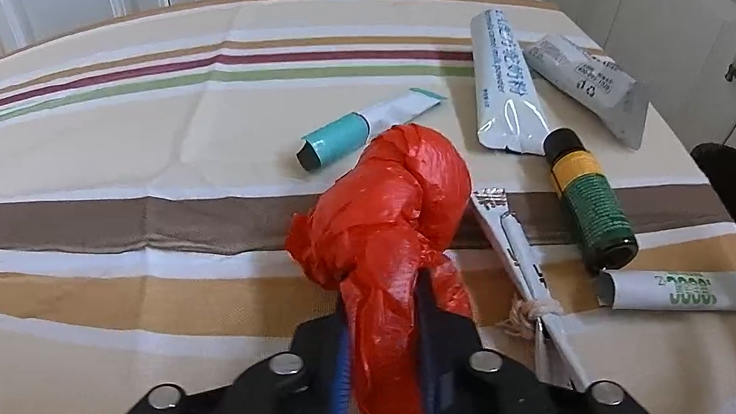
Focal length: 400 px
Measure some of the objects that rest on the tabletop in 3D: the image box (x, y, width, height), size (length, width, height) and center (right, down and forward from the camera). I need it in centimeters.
green bottle: [544, 128, 95, 145], [7.0, 2.1, 2.2], [8.9, -0.2, 15.5] cm

